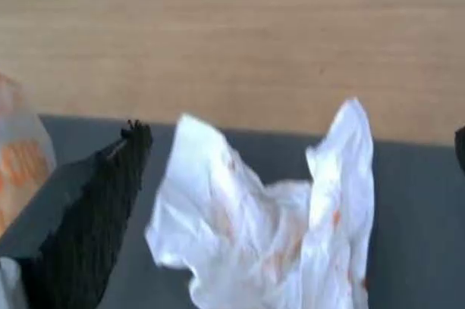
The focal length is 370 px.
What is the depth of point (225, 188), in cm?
17.2
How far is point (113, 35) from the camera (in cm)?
26.5
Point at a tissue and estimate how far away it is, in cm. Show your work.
Position in the image: (272, 251)
Edges: (146, 240), (369, 238)
Span in the image = √((369 - 146)² + (240 - 238)²) = 223 px
Physical span ≈ 9.8 cm
Depth = focal length · physical span / span in the image = 370 · 9.8 / 223 = 16.3 cm
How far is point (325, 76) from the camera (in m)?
0.24
